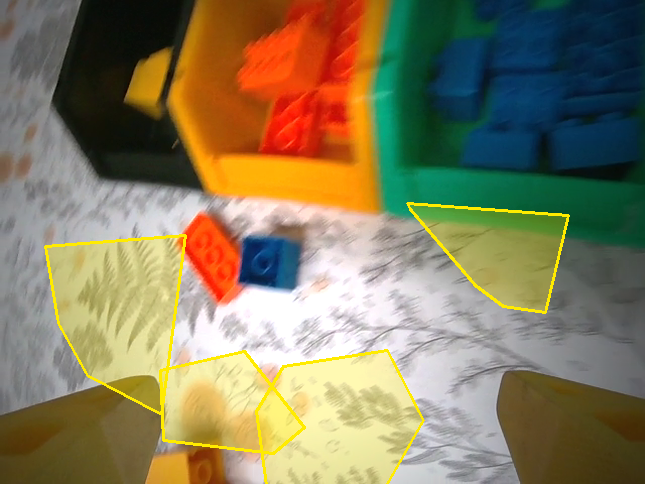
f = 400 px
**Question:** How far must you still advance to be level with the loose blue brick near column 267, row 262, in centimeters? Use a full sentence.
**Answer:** Measured along the approach axis, the fingertips are short of the loose blue brick near column 267, row 262 by 15 cm.

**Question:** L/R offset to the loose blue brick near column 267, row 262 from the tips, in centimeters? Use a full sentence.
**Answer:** Centering the tool tip on the loose blue brick near column 267, row 262 calls for a sideways translation of 4 cm left.

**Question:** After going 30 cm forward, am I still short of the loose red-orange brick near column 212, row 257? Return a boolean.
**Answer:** false

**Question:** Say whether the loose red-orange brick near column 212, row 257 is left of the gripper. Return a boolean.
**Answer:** true

